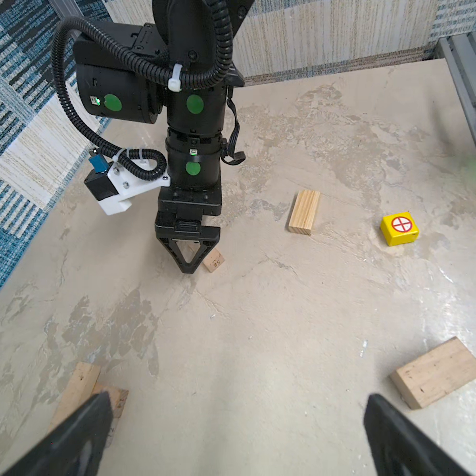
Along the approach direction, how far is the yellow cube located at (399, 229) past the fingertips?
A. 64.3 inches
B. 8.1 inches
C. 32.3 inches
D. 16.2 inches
B. 8.1 inches
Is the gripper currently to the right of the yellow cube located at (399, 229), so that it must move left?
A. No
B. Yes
A. No
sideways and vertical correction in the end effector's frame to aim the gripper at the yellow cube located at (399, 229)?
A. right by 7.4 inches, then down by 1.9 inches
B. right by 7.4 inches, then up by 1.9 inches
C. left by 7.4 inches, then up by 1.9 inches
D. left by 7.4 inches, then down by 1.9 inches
A. right by 7.4 inches, then down by 1.9 inches
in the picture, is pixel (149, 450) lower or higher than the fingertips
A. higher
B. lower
B. lower
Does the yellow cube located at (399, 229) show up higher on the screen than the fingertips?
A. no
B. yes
B. yes
